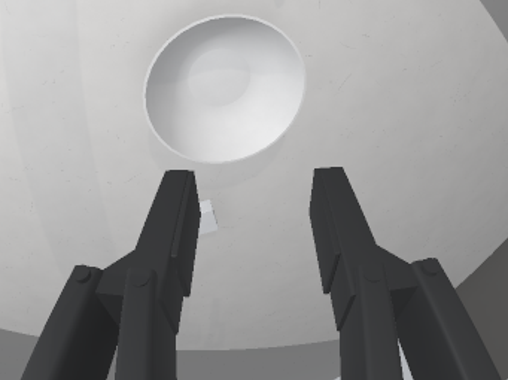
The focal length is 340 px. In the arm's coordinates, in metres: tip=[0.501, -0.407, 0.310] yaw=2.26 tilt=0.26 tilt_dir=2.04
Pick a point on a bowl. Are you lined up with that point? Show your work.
Bowl: at (224, 88)
Spot straight below the gripper: (183, 9)
Offset right in the picture ≈ 0.037 m
Offset up in the picture ≈ -0.097 m
Picture right, in the arm's axes = (cos(yaw), sin(yaw)) = (cos(2.26), sin(2.26)) = (-0.636, 0.772)
Picture up, in the arm's axes = (-sin(yaw), cos(yaw)) = (-0.772, -0.636)
Move = offset right · picture right + offset up · picture up = 0.037 · (-0.636, 0.772) + (-0.097) · (-0.772, -0.636) = (0.051, 0.090) m
Target = tip + move = (0.501, -0.407) + (0.051, 0.090) = (0.552, -0.317) m
Length of the move = √(0.051² + 0.090²) = 0.103 m
Lined up (within 0.02 m)? 0.103 ≥ 0.02, so no
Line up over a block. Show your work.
Block: at (207, 218)
Spot straight below the gripper: (183, 9)
Offset right in the picture ≈ -0.004 m
Offset up in the picture ≈ -0.288 m
Picture right, in the arm's axes = (cos(yaw), sin(yaw)) = (cos(2.26), sin(2.26)) = (-0.636, 0.772)
Picture up, in the arm's axes = (-sin(yaw), cos(yaw)) = (-0.772, -0.636)
Move = offset right · picture right + offset up · picture up = -0.004 · (-0.636, 0.772) + (-0.288) · (-0.772, -0.636) = (0.225, 0.180) m
Target = tip + move = (0.501, -0.407) + (0.225, 0.180) = (0.726, -0.227) m
Length of the move = √(0.225² + 0.180²) = 0.288 m
Lined up before the move (within 0.02 m)? 0.288 ≥ 0.02, so no
